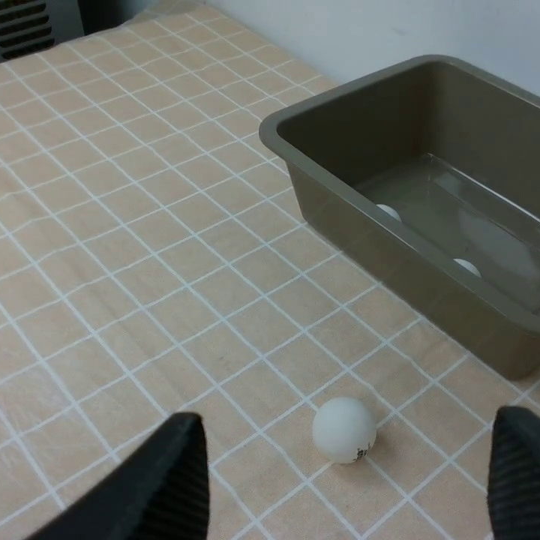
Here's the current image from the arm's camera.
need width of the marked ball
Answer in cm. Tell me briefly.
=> 4.0 centimeters or so.
